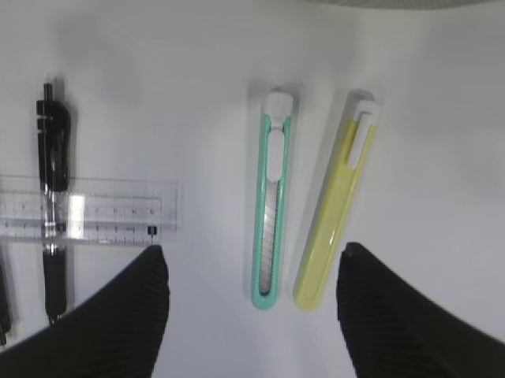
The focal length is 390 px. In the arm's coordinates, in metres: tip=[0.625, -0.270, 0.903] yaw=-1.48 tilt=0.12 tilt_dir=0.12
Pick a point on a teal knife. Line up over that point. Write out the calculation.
Teal knife: pixel (270, 201)
Going straight down, the gripper lands at: (247, 163)
Offset right in the picture ≈ 0.013 m
Offset up in the picture ≈ -0.022 m
Picture right, in the arm's axes = (cos(yaw), sin(yaw)) = (cos(-1.48), sin(-1.48)) = (0.091, -0.996)
Picture up, in the arm's axes = (-sin(yaw), cos(yaw)) = (0.996, 0.091)
Move = offset right × picture right + offset up × picture up = 0.013 × (0.091, -0.996) + (-0.022) × (0.996, 0.091) = (-0.021, -0.015) m
New position = tip + move = (0.625, -0.270) + (-0.021, -0.015) = (0.604, -0.285) m
Length of the move = √((-0.021)² + (-0.015)²) = 0.026 m
Lined up to begin with (within 0.02 m)? 0.026 ≥ 0.02, so no
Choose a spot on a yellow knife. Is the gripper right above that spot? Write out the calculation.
Yellow knife: pixel (335, 201)
Going straight down, the gripper lands at: (247, 163)
Offset right in the picture ≈ 0.050 m
Offset up in the picture ≈ -0.021 m
Picture right, in the arm's axes = (cos(yaw), sin(yaw)) = (cos(-1.48), sin(-1.48)) = (0.091, -0.996)
Picture up, in the arm's axes = (-sin(yaw), cos(yaw)) = (0.996, 0.091)
Move = offset right × picture right + offset up × picture up = 0.050 × (0.091, -0.996) + (-0.021) × (0.996, 0.091) = (-0.016, -0.052) m
New position = tip + move = (0.625, -0.270) + (-0.016, -0.052) = (0.609, -0.322) m
Length of the move = √((-0.016)² + (-0.052)²) = 0.054 m
Lined up (within 0.02 m)? 0.054 ≥ 0.02, so no
